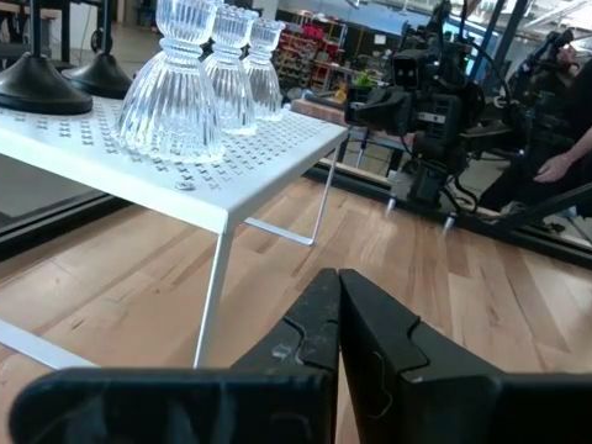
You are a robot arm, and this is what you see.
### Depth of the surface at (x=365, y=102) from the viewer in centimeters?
About 58.7 cm

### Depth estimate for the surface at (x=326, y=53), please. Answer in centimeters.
About 447.7 cm

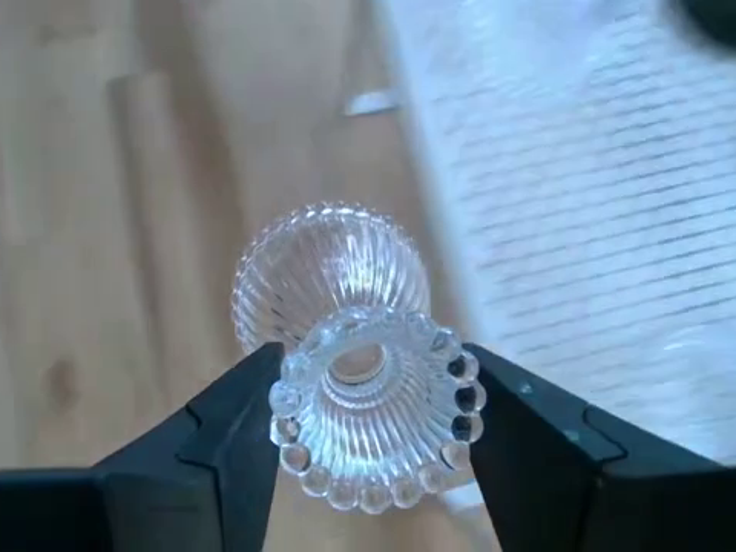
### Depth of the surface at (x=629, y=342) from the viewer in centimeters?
About 22.2 cm

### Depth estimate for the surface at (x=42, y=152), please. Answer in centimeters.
About 35.5 cm

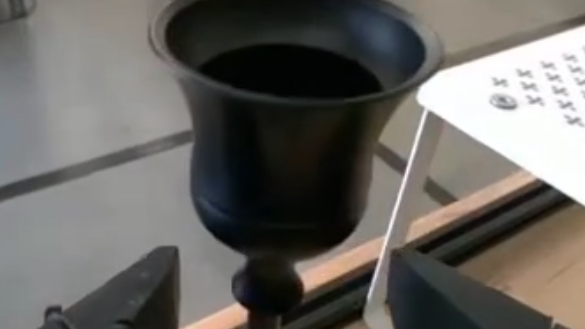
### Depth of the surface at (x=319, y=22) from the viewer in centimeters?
About 10.7 cm

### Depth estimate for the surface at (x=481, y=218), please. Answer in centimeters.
About 39.7 cm

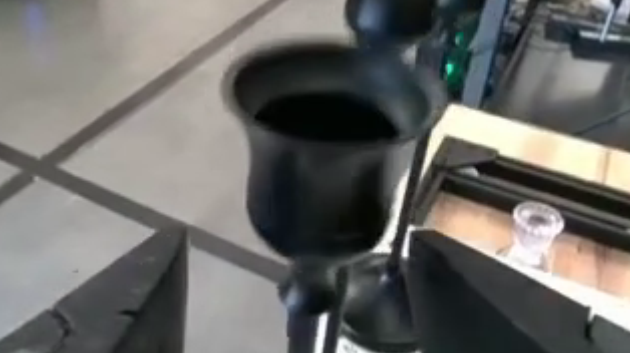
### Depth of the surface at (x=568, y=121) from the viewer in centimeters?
About 241.1 cm

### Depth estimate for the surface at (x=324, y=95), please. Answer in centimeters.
About 11.4 cm

